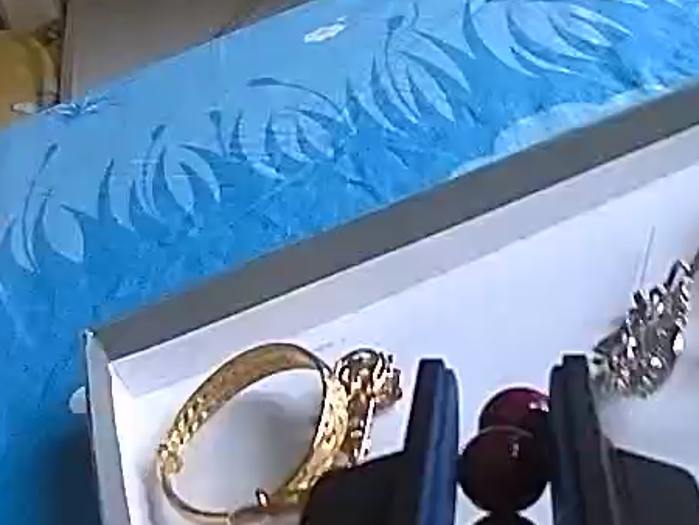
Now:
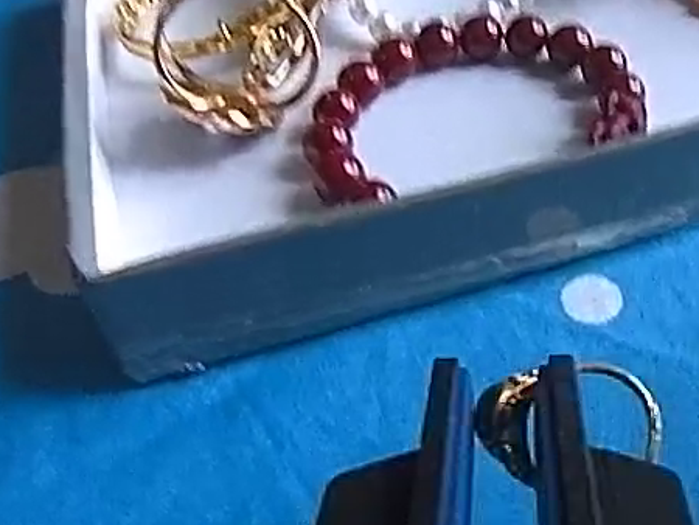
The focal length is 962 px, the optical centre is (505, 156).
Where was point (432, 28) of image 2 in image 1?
hidden
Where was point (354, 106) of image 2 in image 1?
out of view
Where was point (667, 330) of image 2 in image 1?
out of view
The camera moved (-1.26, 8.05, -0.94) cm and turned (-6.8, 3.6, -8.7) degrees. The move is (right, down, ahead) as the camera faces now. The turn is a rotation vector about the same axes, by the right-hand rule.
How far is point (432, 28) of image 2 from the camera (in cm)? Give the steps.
Same point in image 1: hidden, so can't triangulate
Depth by eye ≈ 24.1 cm
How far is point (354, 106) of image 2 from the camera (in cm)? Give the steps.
Same point in image 1: out of view, so can't triangulate
Depth by eye ≈ 22.3 cm
